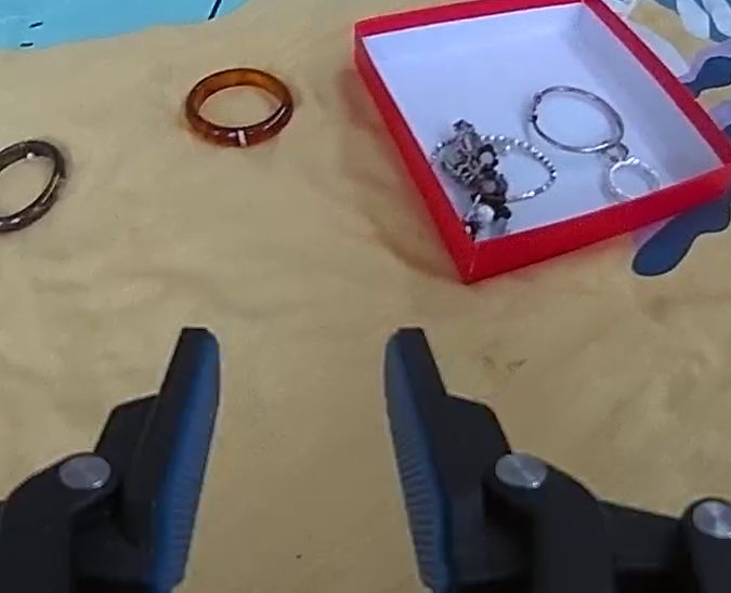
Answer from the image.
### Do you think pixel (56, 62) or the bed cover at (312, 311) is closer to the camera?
The bed cover at (312, 311), by the look of it.

